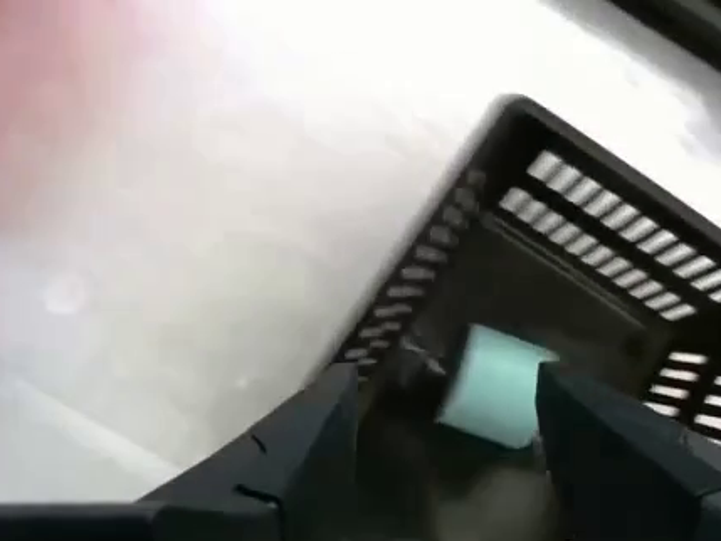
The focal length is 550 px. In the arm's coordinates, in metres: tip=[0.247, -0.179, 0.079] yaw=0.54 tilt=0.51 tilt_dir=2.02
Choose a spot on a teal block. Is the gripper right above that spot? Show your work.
Teal block: pixel (494, 385)
Where the gripper would land: (427, 389)
Error right in the picture ≈ 0.019 m
Error up in the picture ≈ 0.001 m
Picture right, in the arm's axes = (cos(yaw), sin(yaw)) = (cos(0.54), sin(0.54)) = (0.858, 0.514)
Picture up, in the arm's axes = (-sin(yaw), cos(yaw)) = (-0.514, 0.858)
Move = error right × picture right + error up × picture up = 0.019 × (0.858, 0.514) + 0.001 × (-0.514, 0.858) = (0.016, 0.011) m
Goal = tip + move = (0.247, -0.179) + (0.016, 0.011) = (0.263, -0.168) m
Length of the move = √(0.016² + 0.011²) = 0.019 m
Lined up (within 0.02 m)? 0.019 < 0.02, so yes
